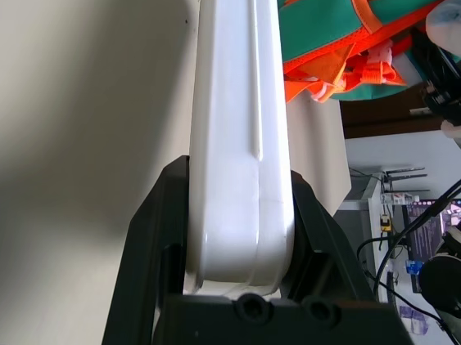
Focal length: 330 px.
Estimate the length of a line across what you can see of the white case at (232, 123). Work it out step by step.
Physical size ≈ 3.0 cm
Edges: (192, 122), (286, 125)
Size in the image = √((286 - 192)² + (125 - 122)²) = 94 px
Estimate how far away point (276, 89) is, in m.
0.11
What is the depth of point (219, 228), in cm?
8.6
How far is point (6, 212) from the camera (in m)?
0.14
